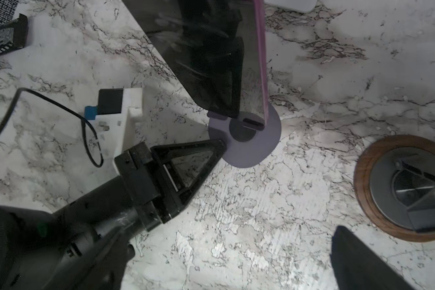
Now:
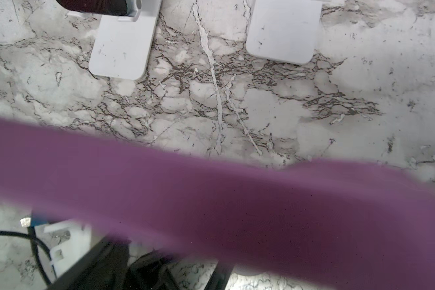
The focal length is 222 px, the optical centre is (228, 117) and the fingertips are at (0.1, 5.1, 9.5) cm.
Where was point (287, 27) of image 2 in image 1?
out of view
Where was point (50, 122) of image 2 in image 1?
[108, 46]
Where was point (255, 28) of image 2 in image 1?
out of view
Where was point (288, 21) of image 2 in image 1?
out of view
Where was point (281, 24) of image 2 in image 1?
out of view
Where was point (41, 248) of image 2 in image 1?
[91, 129]
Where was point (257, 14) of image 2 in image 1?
out of view
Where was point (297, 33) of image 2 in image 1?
out of view
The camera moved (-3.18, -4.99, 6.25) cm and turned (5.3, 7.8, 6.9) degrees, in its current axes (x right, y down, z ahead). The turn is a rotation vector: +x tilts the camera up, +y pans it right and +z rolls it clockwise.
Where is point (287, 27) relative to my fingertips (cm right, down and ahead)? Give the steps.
In image 1: out of view, so can't triangulate
Depth by eye ≈ 22.5 cm
Right of the camera ≈ 6.0 cm
Down from the camera ≈ -8.5 cm
From the fingertips = (right, down, depth) − fingertips = (6.0, -8.5, 22.5) − (0.1, 5.1, 9.5) = (5.9, -13.6, 13.0) cm
Would closing now pinch that exact spot? no
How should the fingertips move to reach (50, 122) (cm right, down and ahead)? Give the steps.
In image 1: (108, 46)
Lens distortion: small, but non-square pixels can throw off triangulation
Depth by eye ≈ 25.0 cm
Right of the camera = (x − centre x) × depth ÷ focal length = (50 − 228) × 25.0 ÷ 222 = -20.0 cm
Down from the camera = (y − centre y) × depth ÷ focal length = (122 − 117) × 25.0 ÷ 222 = 0.6 cm
From the fingertips = (right, down, depth) − fingertips = (-20.0, 0.6, 25.0) − (0.1, 5.1, 9.5) = (-20.1, -4.5, 15.5) cm
Would closing now pinch that exact spot? no
